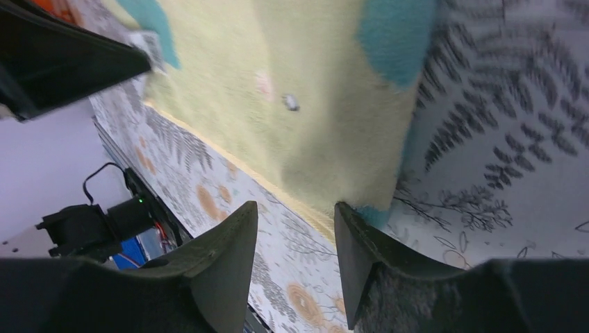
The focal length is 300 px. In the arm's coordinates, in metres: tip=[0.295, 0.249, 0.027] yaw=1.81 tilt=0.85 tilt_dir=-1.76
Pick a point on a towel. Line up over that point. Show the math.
Towel: at (287, 80)
Going straight down, the gripper lands at: (322, 188)
Gap right in the picture: about -0.023 m
Gap up in the picture: about 0.053 m
Picture right, in the arm's axes = (cos(yaw), sin(yaw)) = (cos(1.81), sin(1.81)) = (-0.237, 0.972)
Picture up, in the arm's axes = (-sin(yaw), cos(yaw)) = (-0.972, -0.237)
Move = gap right * picture right + gap up * picture up = -0.023 * (-0.237, 0.972) + 0.053 * (-0.972, -0.237) = (-0.046, -0.035) m
Target = tip + move = (0.295, 0.249) + (-0.046, -0.035) = (0.249, 0.214) m
Length of the move = sqrt((-0.046)^2 + (-0.035)^2) = 0.058 m
Lined up to begin with (within 0.02 m)? 0.058 >= 0.02, so no
